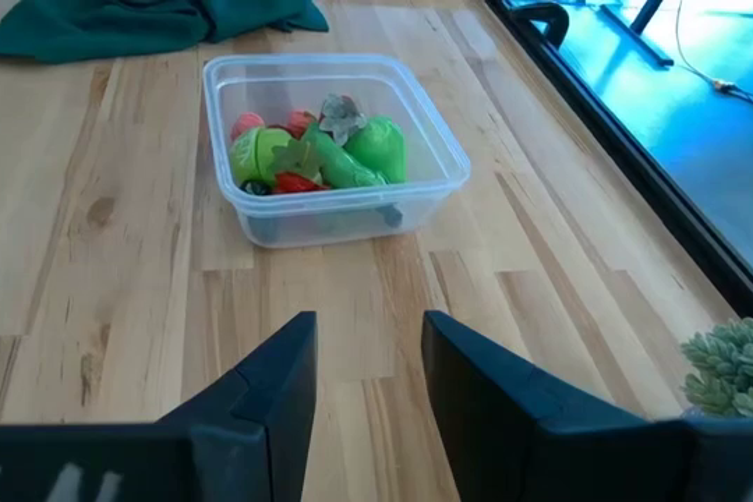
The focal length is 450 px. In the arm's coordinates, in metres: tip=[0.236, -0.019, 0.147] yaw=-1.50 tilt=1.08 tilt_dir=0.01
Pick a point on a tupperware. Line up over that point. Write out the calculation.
Tupperware: at (325, 221)
Going straight down, the gripper lands at: (318, 493)
Gap right in the image ≈ -0.001 m
Gap up in the image ≈ 0.164 m
Image right, in the arm's axes = (cos(yaw), sin(yaw)) = (cos(-1.50), sin(-1.50)) = (0.071, -0.997)
Image up, in the arm's axes = (-sin(yaw), cos(yaw)) = (0.997, 0.071)
Move = gap right × image right + gap up × image up = -0.001 × (0.071, -0.997) + 0.164 × (0.997, 0.071) = (0.163, 0.013) m
New position = tip + move = (0.236, -0.019) + (0.163, 0.013) = (0.399, -0.006) m
Distance to move = √(0.163² + 0.013²) = 0.164 m
Lined up to begin with (within 0.02 m)? 0.164 ≥ 0.02, so no
